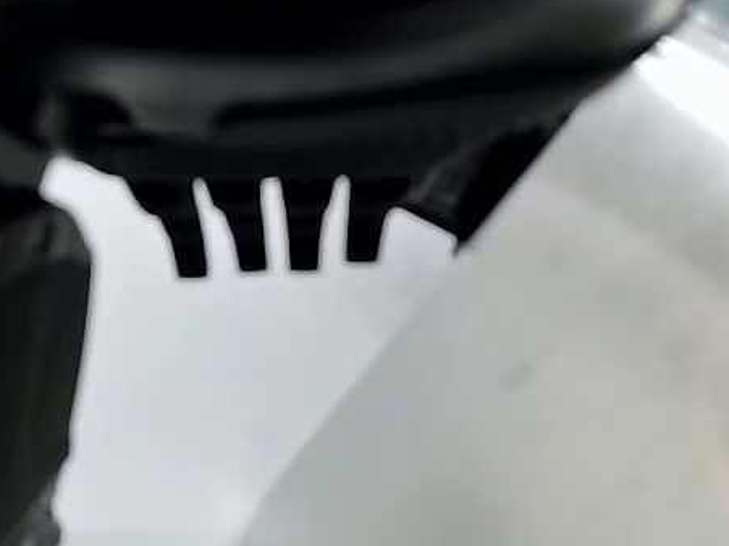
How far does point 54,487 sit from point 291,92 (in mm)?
83

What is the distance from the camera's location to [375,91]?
0.185 ft

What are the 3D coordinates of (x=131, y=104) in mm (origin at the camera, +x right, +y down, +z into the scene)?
(-27, -20, 54)

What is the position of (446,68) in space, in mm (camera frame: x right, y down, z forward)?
(9, -23, 55)

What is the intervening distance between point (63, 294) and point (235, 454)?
773 millimetres

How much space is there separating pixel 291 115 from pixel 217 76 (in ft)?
0.033

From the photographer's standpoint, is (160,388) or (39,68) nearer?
(39,68)

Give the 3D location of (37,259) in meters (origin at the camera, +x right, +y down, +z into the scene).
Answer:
(-0.047, -0.002, 0.066)

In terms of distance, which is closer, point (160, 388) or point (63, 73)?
point (63, 73)

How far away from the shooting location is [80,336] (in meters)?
0.080

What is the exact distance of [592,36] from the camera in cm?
5.6

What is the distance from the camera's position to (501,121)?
6.4 cm

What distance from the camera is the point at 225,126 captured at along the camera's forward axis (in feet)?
0.193

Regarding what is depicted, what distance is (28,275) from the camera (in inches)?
2.54

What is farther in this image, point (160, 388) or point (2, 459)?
point (160, 388)

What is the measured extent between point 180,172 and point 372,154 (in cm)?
3.0

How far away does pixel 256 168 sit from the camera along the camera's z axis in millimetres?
73

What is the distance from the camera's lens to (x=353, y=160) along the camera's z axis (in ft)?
0.237

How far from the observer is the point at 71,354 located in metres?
0.079

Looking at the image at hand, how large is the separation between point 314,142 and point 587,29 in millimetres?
33

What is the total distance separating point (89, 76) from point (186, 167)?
0.073 ft
